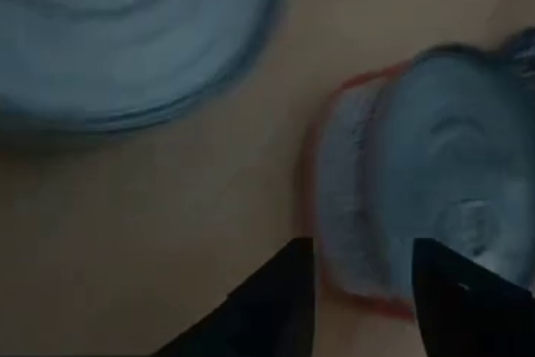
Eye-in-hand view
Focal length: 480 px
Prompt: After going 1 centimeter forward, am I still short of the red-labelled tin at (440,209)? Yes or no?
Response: Yes

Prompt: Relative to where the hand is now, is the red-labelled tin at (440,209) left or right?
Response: Right

